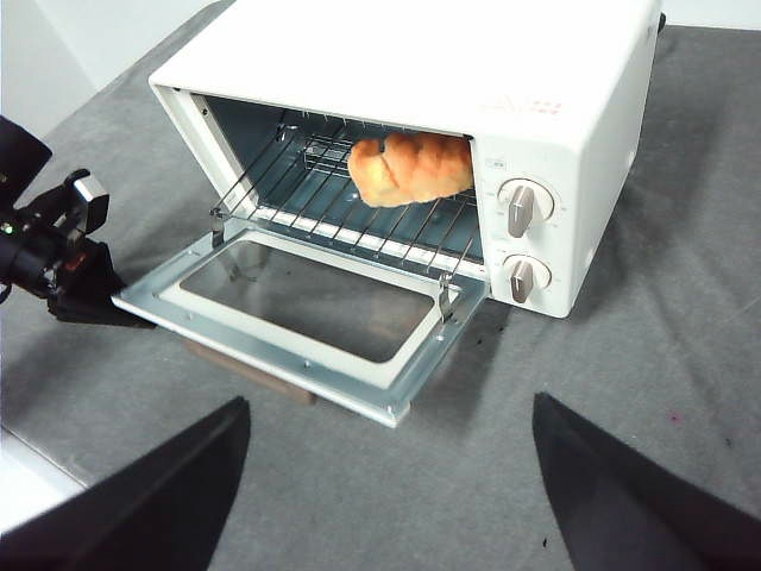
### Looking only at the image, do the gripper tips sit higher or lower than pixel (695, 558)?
higher

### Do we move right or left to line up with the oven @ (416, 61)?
right

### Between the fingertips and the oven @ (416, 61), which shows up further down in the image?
the fingertips

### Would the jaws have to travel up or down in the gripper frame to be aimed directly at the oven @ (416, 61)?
up

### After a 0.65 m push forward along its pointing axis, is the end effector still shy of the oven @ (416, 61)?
no

